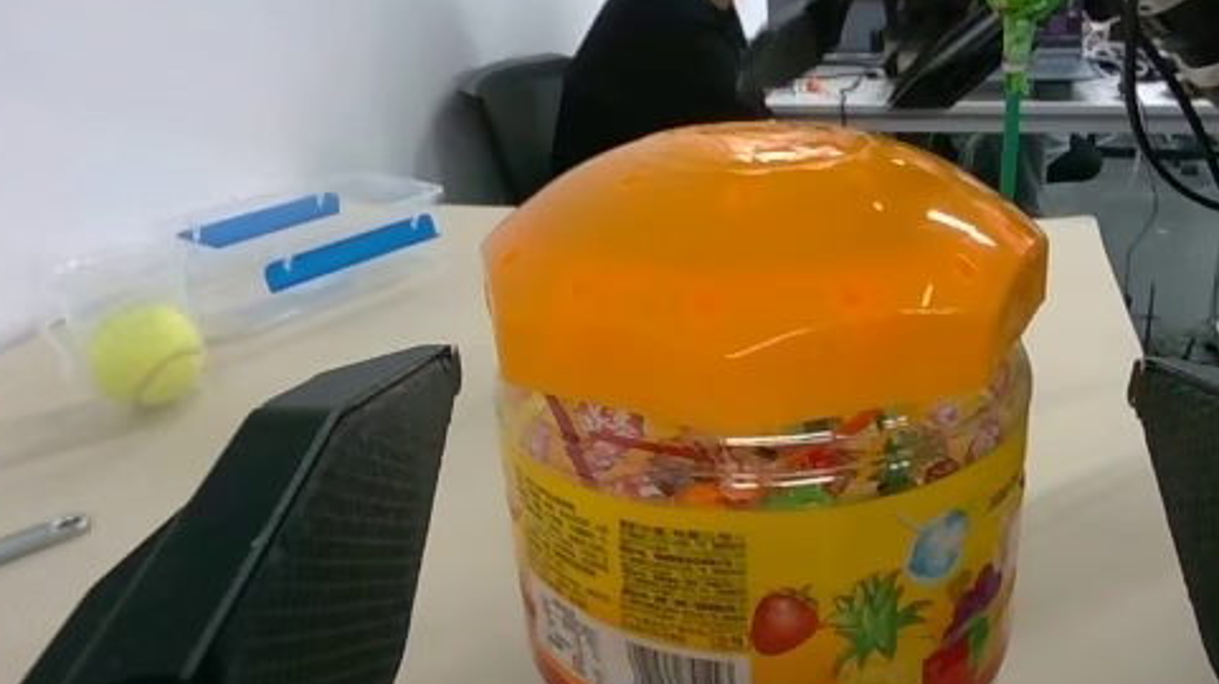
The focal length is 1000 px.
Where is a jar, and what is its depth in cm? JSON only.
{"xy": [761, 325], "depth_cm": 18.4}
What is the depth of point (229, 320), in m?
0.616
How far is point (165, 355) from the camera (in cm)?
52.1
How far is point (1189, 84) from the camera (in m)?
0.455
